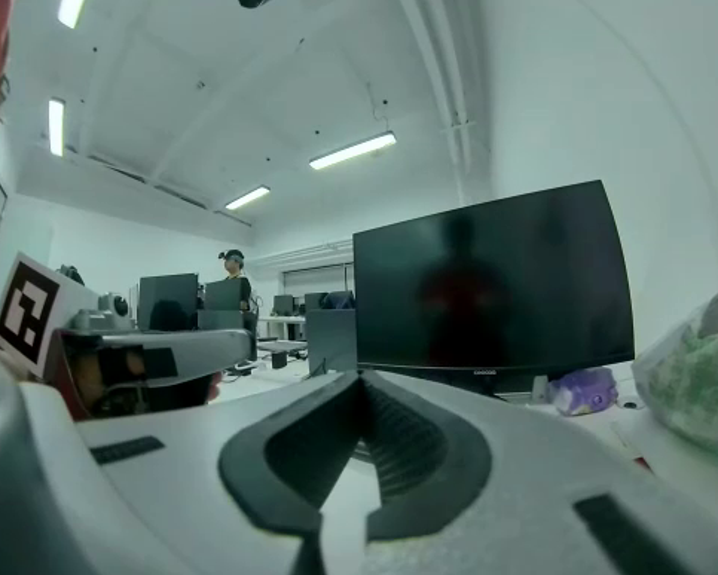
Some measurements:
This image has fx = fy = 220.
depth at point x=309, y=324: 0.77 m
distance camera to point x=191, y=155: 2.89 m
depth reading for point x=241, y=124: 2.46 m
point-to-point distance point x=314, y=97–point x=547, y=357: 3.24 m
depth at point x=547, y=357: 0.36 m
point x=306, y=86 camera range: 2.01 m
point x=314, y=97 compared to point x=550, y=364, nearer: point x=550, y=364
